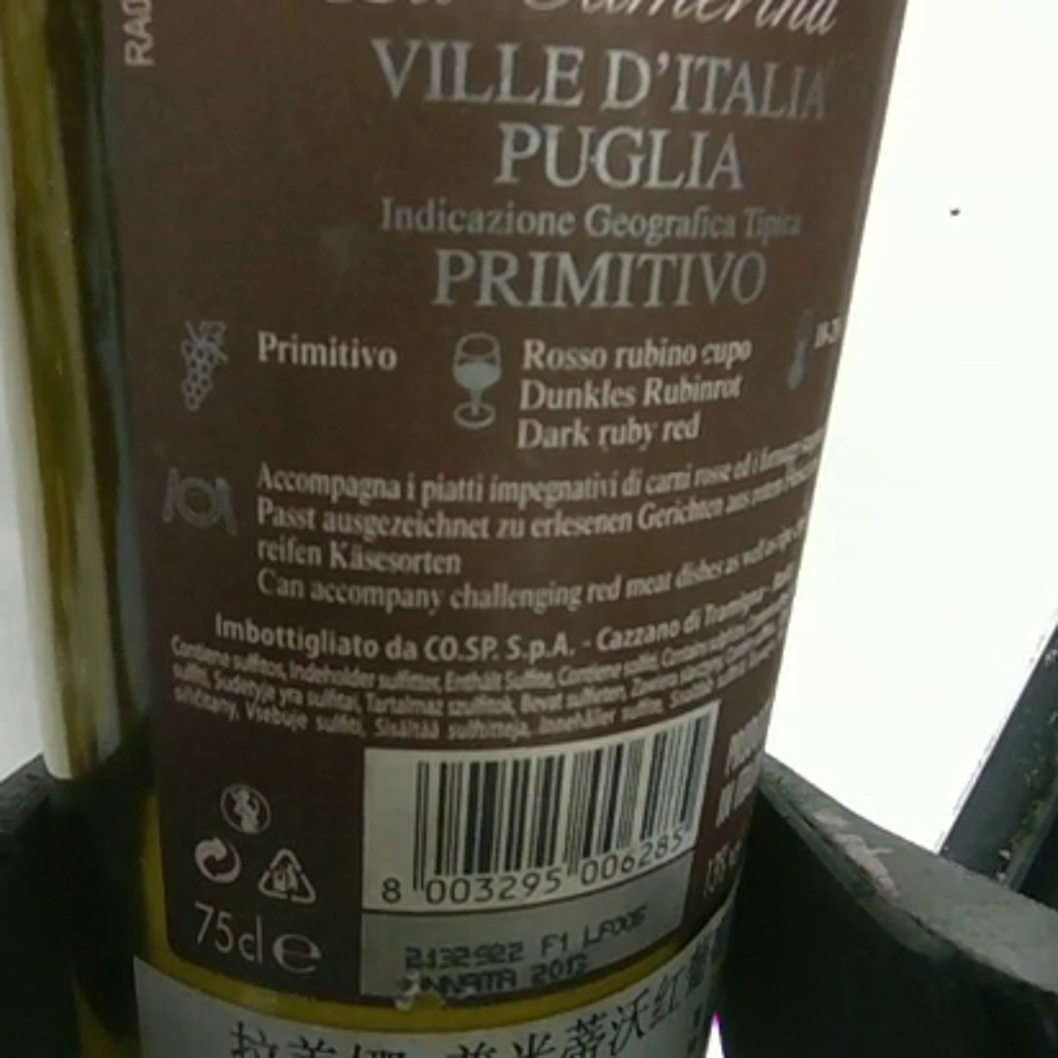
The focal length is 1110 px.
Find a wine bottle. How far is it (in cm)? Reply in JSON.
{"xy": [430, 237], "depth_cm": 6.6}
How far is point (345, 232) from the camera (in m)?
0.066
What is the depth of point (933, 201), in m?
0.166
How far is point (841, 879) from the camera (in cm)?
9.4
